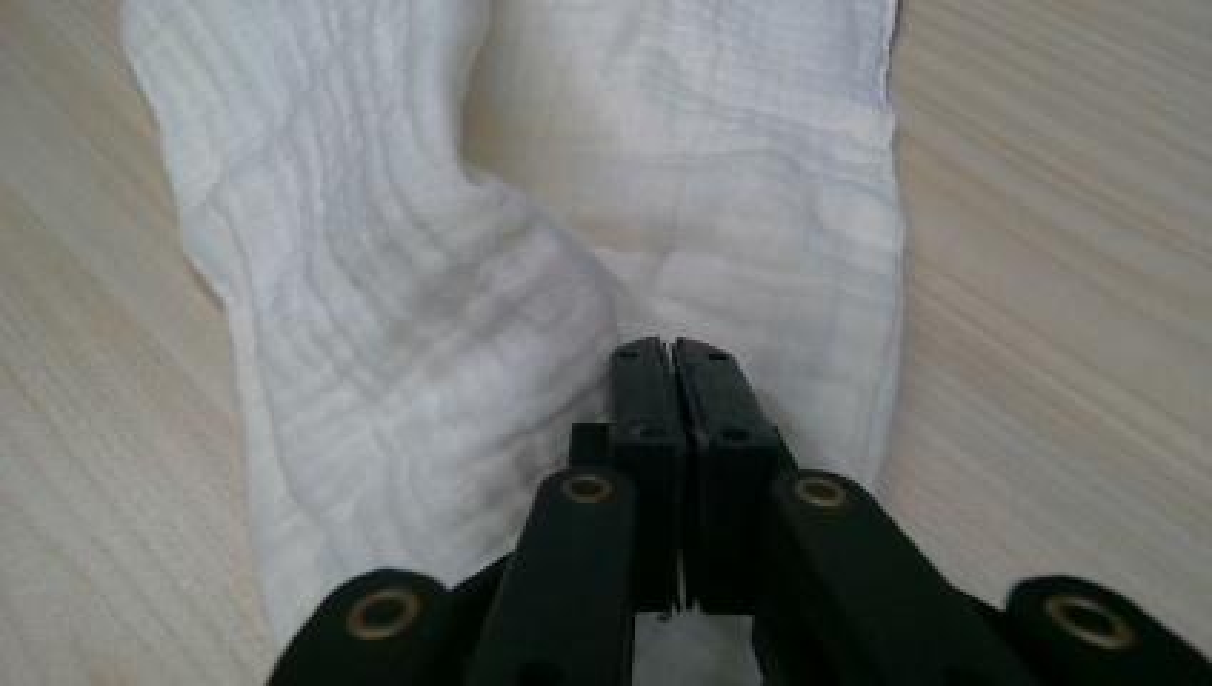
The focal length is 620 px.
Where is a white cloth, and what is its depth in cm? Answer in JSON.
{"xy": [407, 278], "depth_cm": 10.6}
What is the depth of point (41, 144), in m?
0.14
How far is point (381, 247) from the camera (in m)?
0.11
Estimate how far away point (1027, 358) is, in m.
0.12
